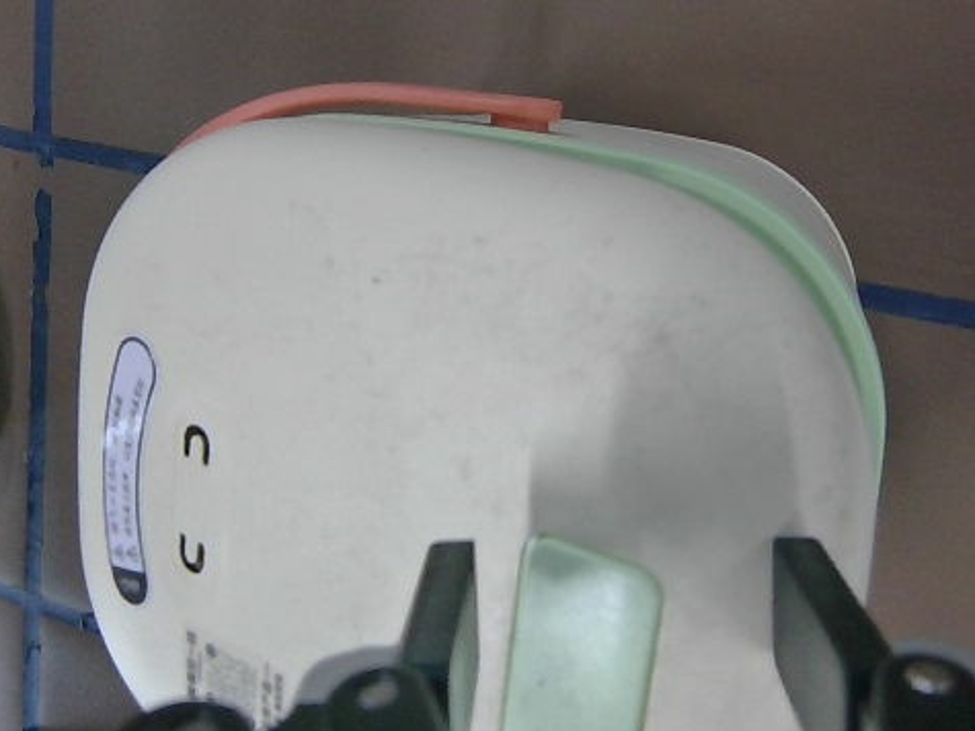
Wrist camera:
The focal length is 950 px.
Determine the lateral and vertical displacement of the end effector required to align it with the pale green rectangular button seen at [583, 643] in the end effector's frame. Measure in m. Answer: left 0.01 / down 0.02
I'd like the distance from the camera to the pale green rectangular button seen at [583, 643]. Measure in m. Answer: 0.19
